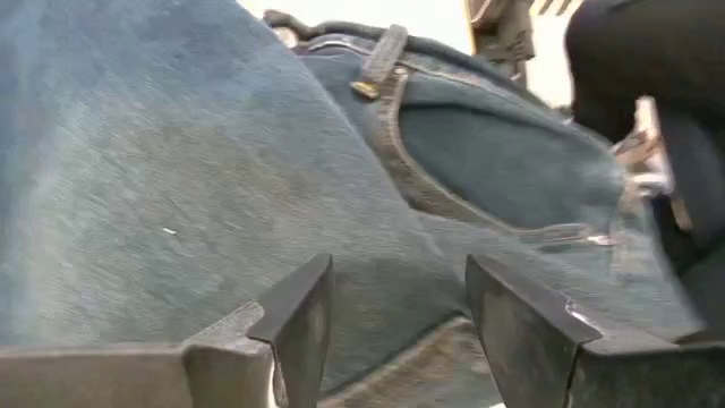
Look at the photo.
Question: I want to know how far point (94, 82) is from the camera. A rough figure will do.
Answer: Measured from the camera, point (94, 82) is 16 cm away.

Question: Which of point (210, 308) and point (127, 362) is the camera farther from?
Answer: Measured from the camera, the farther of point (210, 308) and point (127, 362) is point (210, 308).

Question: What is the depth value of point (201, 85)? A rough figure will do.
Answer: Point (201, 85) is at a depth of 15 cm.

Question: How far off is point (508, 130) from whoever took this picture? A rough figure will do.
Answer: The depth at point (508, 130) is 18 cm.

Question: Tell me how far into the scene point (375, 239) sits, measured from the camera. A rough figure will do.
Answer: Point (375, 239) is at a depth of 13 cm.

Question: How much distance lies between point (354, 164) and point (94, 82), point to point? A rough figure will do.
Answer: Point (94, 82) lies at a distance from point (354, 164) of about 12 cm.

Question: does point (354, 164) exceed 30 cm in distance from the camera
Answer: nope

